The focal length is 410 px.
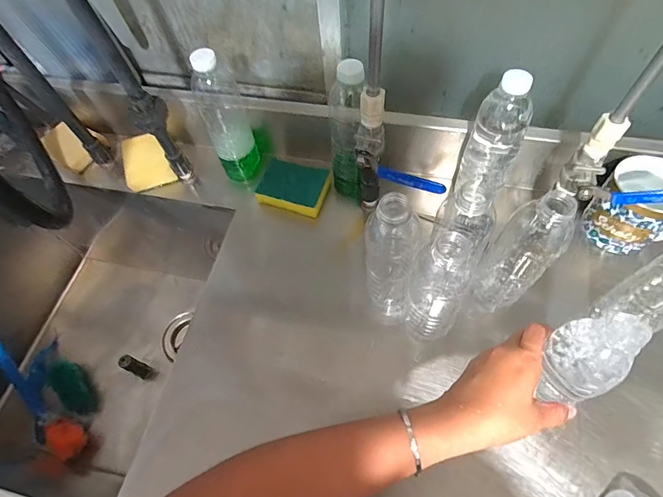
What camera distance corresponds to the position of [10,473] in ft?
2.549

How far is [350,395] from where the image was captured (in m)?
0.504

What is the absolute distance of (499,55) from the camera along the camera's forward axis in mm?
568

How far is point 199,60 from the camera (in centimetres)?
50.6

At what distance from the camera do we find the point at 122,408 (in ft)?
3.281

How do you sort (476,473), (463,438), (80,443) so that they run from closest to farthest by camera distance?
(463,438) < (476,473) < (80,443)

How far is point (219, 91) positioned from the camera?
22.03 inches

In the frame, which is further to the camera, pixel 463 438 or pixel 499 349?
pixel 499 349

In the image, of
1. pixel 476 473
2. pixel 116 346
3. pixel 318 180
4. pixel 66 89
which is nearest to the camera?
pixel 476 473

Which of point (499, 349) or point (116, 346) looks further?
point (116, 346)

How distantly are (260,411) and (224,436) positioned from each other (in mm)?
49

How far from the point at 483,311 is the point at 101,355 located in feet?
3.099

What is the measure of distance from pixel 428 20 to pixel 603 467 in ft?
1.911

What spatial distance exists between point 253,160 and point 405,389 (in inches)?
16.63

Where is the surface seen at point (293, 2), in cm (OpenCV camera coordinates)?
(-5.6, -36.1, 59.8)

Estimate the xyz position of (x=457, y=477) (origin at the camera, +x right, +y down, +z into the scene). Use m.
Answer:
(0.140, 0.254, 0.453)

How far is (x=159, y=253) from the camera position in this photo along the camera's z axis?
114.3 centimetres

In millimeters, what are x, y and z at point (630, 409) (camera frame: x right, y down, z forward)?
(344, 185, 469)

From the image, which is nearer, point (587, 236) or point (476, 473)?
point (476, 473)

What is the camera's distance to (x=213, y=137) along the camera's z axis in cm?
59.7

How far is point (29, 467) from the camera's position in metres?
0.780

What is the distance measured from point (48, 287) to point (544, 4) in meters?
1.196

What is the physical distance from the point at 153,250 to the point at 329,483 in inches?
38.40
